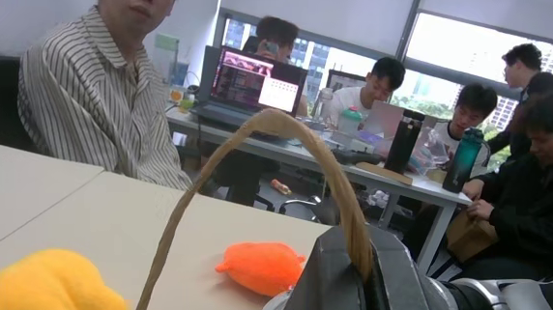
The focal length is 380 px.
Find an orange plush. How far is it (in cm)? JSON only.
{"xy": [267, 268], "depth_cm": 42.6}
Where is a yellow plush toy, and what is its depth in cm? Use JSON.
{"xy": [54, 288], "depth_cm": 31.4}
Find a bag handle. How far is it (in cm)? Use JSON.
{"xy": [358, 236], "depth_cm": 7.3}
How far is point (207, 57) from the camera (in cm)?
125.7
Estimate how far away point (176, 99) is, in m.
1.311
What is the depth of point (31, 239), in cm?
44.7
